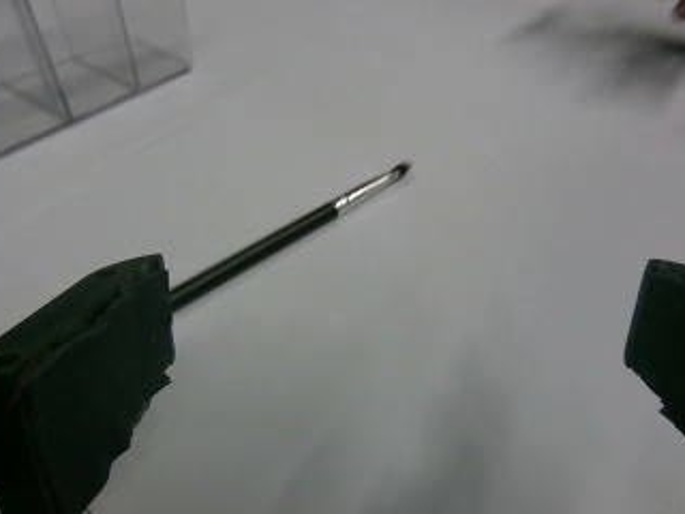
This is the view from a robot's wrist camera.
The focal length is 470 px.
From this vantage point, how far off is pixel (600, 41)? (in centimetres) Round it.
38

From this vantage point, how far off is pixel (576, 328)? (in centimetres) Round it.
18

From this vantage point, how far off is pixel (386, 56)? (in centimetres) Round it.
32

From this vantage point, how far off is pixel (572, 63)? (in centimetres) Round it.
35

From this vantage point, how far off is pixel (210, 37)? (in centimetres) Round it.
32

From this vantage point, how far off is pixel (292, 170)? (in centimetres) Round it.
23

